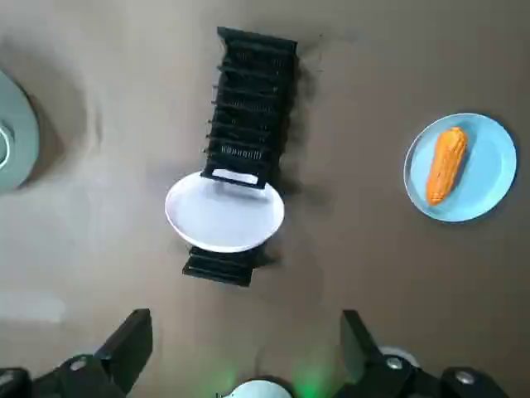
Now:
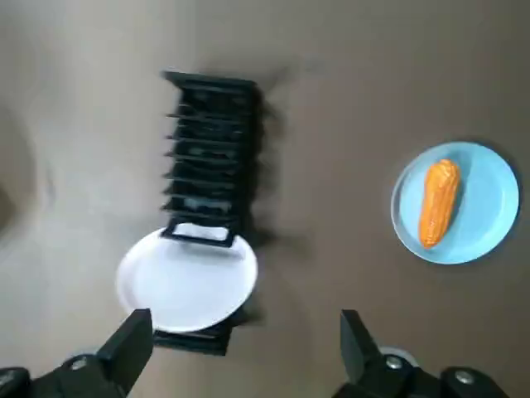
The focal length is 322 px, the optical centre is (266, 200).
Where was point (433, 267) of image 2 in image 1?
[436, 224]
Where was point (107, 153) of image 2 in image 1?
[153, 102]
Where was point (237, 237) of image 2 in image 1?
[266, 184]
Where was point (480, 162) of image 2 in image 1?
[485, 132]
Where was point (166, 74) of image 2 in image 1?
[218, 30]
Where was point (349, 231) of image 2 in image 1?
[365, 187]
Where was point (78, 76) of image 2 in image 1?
[133, 29]
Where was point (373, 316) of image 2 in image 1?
[379, 266]
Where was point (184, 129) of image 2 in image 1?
[227, 81]
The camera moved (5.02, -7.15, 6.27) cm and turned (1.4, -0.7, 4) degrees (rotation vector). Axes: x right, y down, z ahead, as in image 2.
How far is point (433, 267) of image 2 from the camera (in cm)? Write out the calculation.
Match in image 1: (436, 224)
Lens distortion: small
Corrected for the turn = (436, 224) rotated by (-1.4, 0.7, -4) degrees = (443, 220)
Shift in y = 220 - 267 = -47 px
Pixels from centre = 220 - 200 = 20 px
Depth = (focal length · move down - pixels from centre · move ahead) / shift = (322 · (-7.15) - 20 · 6.27) / (-47) = (-2302.3 - 125.4) / (-47) = -2427.7 / (-47) = 51.7 cm
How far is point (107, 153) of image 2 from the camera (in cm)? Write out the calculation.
Match in image 1: (153, 102)
Lens distortion: small
Corrected for the turn = (153, 102) rotated by (-1.4, 0.7, -4) degrees = (152, 119)
Shift in x = 152 - 107 = 45 px
Pixels from centre = 152 - 266 = -114 px
Depth = (focal length · move right - pixels from centre · move ahead) / shift = (322 · 5.02 - (-114) · 6.27) / 45 = (1616.44 - (-714.78)) / 45 = 2331.22 / 45 = 51.8 cm
